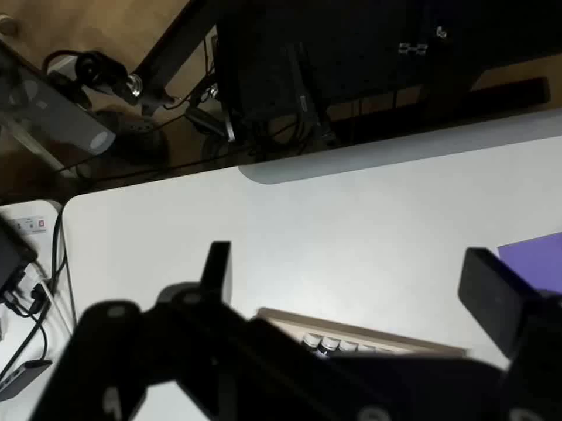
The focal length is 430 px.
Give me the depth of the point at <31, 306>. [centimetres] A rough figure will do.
~69 centimetres
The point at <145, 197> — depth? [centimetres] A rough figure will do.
~65 centimetres
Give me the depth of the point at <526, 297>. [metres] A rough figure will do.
~0.13 metres
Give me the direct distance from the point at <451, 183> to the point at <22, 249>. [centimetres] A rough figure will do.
~65 centimetres
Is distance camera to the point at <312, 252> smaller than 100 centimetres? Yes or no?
Yes
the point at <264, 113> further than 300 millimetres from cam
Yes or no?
Yes
